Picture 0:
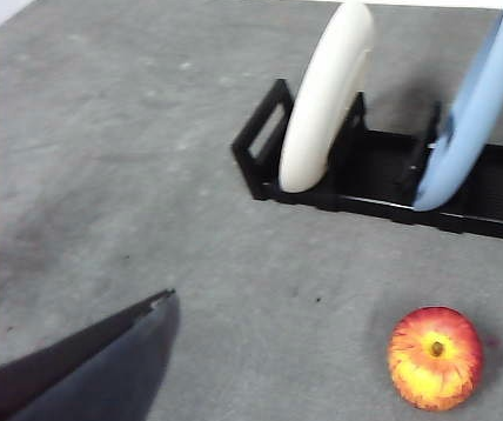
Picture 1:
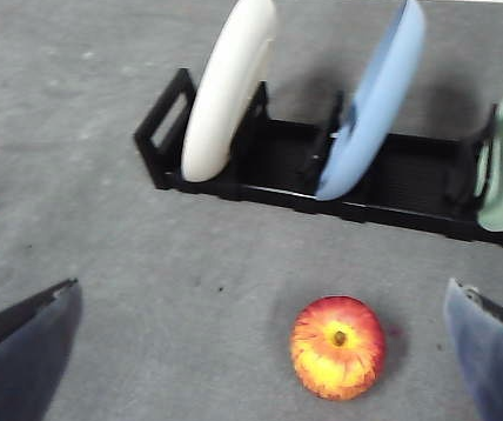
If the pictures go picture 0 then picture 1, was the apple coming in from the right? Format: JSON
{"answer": "yes"}
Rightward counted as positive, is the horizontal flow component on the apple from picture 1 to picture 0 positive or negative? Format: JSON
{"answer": "positive"}
